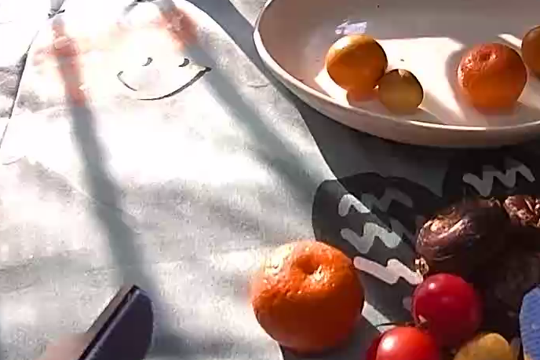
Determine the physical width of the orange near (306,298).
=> Close to 4.2 cm.
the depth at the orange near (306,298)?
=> The depth is 17.5 cm.
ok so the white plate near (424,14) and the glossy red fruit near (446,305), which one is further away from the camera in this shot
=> The white plate is farther.
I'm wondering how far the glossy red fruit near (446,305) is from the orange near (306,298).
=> They're about 5.6 cm apart.
